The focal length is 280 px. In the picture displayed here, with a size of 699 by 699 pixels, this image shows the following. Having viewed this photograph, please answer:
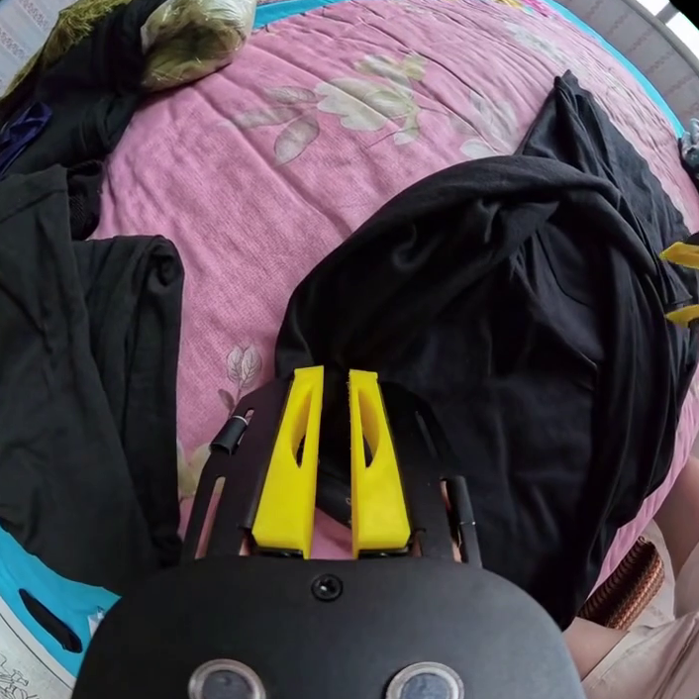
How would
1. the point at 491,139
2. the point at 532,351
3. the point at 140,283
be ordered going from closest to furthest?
1. the point at 140,283
2. the point at 532,351
3. the point at 491,139

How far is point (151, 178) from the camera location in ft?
0.583

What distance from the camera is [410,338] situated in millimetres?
173

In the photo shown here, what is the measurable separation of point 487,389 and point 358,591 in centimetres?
17.0

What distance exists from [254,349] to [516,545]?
0.862 ft

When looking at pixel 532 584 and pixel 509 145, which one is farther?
pixel 509 145

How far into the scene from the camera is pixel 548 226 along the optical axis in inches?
7.28

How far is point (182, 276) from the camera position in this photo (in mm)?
166

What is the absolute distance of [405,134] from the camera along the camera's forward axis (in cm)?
19.4

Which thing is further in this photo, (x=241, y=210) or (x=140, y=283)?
(x=241, y=210)

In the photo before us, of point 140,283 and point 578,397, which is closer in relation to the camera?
point 140,283

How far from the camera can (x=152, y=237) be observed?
0.512 ft

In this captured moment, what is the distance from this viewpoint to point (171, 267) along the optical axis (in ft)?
0.525

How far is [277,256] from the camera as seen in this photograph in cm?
18.2

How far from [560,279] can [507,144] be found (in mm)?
153

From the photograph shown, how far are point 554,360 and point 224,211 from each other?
27.3cm

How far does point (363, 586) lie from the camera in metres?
0.043

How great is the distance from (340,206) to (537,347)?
6.76 inches

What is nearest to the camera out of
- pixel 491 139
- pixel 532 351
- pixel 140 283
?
pixel 140 283

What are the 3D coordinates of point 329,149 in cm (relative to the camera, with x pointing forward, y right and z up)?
(18.7, -1.4, 15.7)

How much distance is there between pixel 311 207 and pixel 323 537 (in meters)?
0.242

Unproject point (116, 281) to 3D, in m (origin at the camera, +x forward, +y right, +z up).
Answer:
(0.150, -0.163, 0.051)

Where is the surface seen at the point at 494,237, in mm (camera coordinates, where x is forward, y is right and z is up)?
(158, 93, 73)
